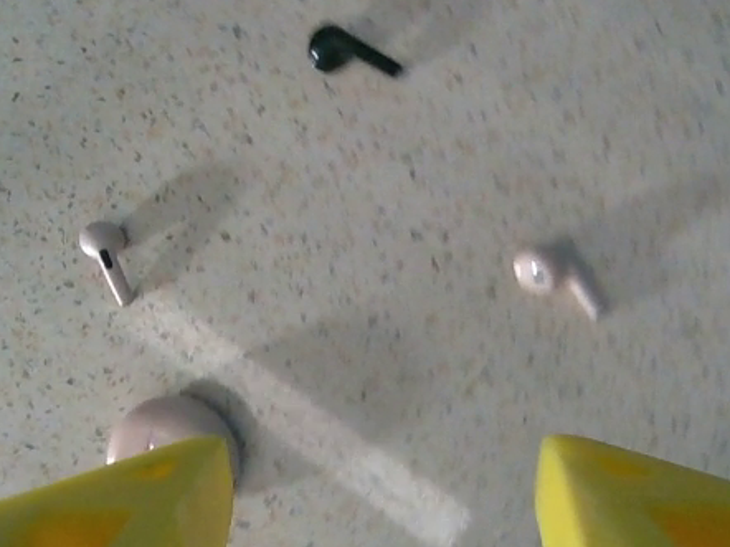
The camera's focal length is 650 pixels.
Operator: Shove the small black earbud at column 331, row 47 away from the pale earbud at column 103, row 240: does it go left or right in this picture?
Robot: right
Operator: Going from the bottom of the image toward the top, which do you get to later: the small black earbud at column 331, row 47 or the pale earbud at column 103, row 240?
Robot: the small black earbud
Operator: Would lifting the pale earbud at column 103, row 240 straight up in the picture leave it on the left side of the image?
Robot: yes
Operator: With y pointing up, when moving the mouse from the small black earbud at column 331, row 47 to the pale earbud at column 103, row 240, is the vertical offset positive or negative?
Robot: negative
